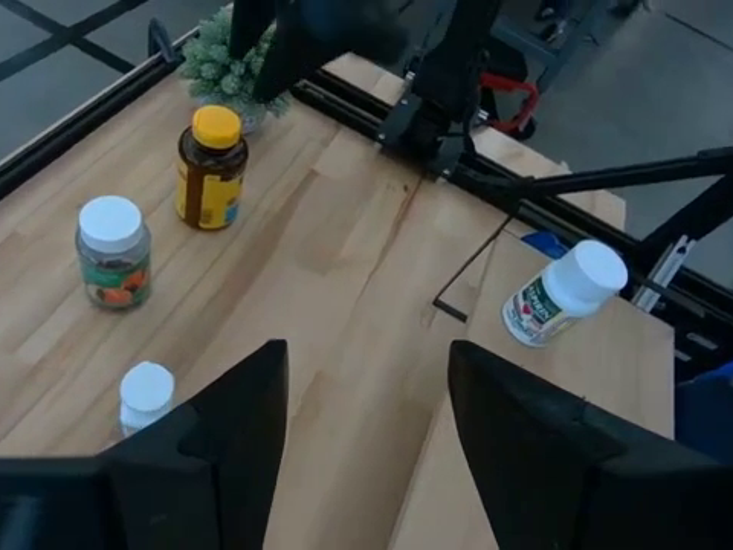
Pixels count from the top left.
Query: Width of the white-capped bottle at pixel (x=564, y=295) greater than 3 cm? (yes/no)
Result: yes
Query: Exceeds 9 cm in width: the amber yellow-capped bottle at pixel (x=211, y=139)? (yes/no)
Result: no
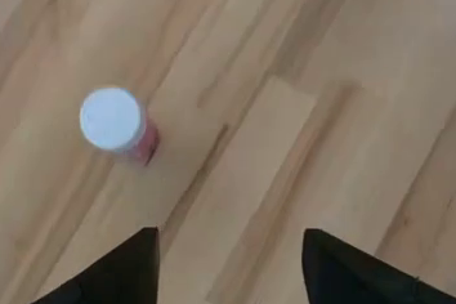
Query: Exceeds 2 cm in width: the white cap at pixel (x=112, y=116)? (yes/no)
Result: yes
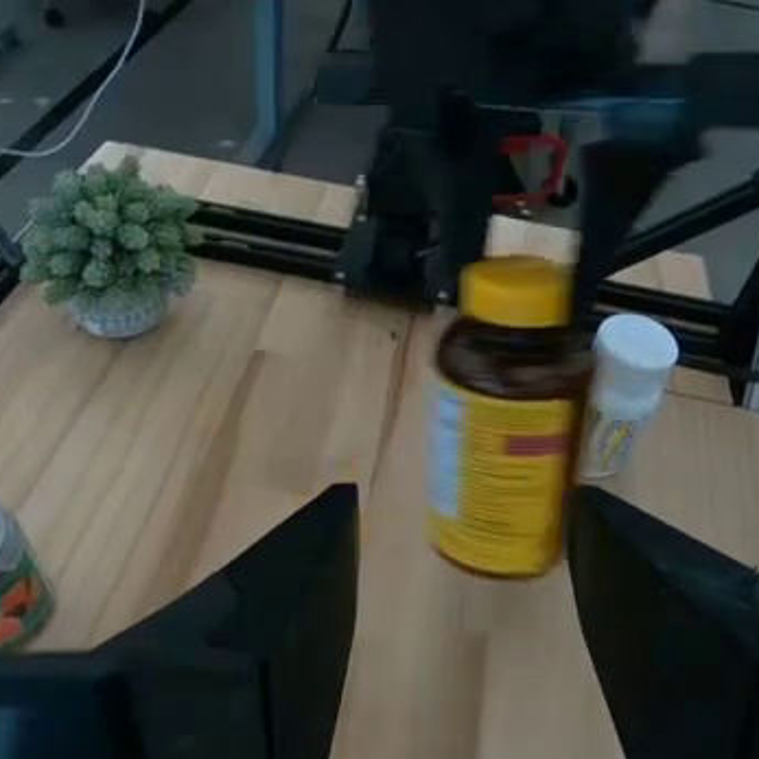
Query: Exceeds 2 cm in width: the yellow cap at pixel (x=515, y=285)? (yes/no)
Result: yes
